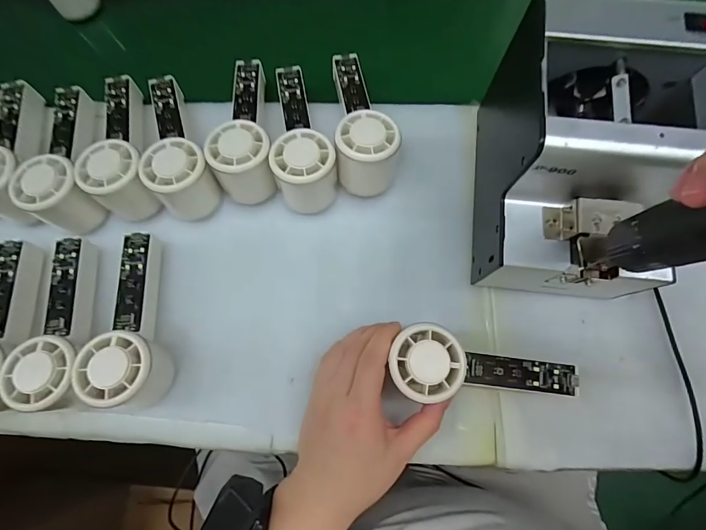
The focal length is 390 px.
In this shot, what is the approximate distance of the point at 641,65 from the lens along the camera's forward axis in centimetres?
26.7

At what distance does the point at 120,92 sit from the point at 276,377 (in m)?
0.329

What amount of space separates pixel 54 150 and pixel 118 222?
83 millimetres

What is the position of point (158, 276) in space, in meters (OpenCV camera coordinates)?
(-0.180, 0.011, 0.356)

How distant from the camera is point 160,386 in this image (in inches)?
13.27

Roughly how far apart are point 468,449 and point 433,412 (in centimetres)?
6.2

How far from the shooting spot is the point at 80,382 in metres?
0.288

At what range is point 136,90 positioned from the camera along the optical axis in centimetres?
40.4

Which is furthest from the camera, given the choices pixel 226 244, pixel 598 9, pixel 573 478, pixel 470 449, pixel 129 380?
pixel 573 478

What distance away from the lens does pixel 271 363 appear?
349 mm

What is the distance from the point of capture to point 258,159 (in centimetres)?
33.6

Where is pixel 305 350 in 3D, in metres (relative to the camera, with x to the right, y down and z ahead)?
(-0.044, 0.079, 0.355)

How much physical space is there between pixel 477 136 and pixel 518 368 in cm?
22.4

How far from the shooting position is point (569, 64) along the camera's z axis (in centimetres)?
27.0

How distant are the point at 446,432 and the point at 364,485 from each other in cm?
8.8

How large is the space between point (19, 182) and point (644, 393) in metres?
0.566

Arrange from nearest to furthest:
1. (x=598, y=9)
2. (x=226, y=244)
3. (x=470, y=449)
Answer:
(x=598, y=9), (x=470, y=449), (x=226, y=244)

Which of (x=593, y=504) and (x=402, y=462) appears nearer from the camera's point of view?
(x=402, y=462)

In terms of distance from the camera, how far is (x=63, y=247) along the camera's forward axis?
351 millimetres

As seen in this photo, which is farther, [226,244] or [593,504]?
[593,504]

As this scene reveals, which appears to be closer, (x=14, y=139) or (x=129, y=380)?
(x=129, y=380)

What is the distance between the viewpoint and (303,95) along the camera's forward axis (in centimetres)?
38.1

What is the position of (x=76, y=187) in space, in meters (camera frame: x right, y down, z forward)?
(-0.244, -0.068, 0.341)
